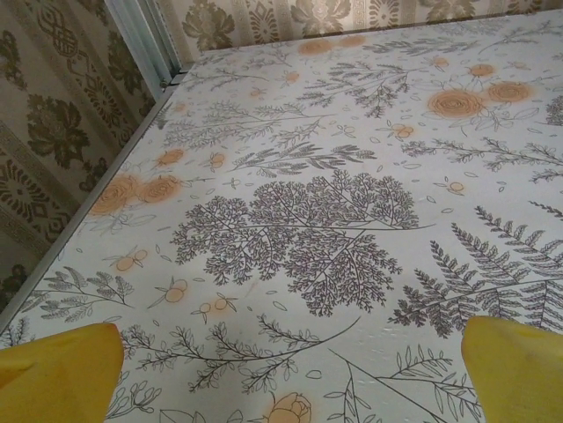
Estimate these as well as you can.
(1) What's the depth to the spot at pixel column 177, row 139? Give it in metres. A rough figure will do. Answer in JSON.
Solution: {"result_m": 0.31}
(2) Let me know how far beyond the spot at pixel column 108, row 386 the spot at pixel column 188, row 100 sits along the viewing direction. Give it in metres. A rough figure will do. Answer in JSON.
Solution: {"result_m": 0.26}
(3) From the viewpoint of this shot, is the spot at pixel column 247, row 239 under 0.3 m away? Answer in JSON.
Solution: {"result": true}
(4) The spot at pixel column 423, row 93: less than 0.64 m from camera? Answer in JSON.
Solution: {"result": true}
